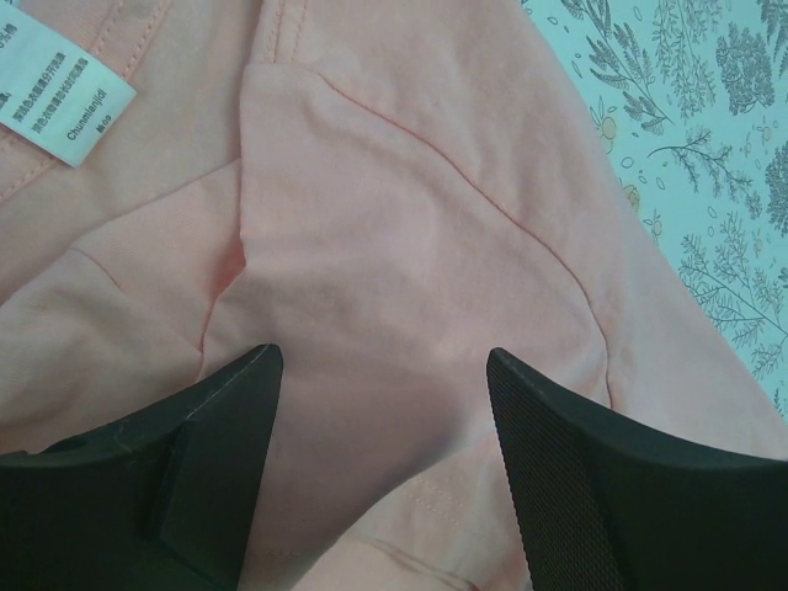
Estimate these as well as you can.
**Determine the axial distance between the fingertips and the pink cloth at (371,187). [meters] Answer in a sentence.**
The axial distance from the jaws to the pink cloth at (371,187) is 0.047 m.

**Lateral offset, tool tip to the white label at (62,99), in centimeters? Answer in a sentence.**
To be in line with the white label at (62,99), the fingertips should slide 7.6 cm left.

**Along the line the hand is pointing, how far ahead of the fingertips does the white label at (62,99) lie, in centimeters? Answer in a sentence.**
The approach-axis offset between the TCP and the white label at (62,99) is 2.8 cm.

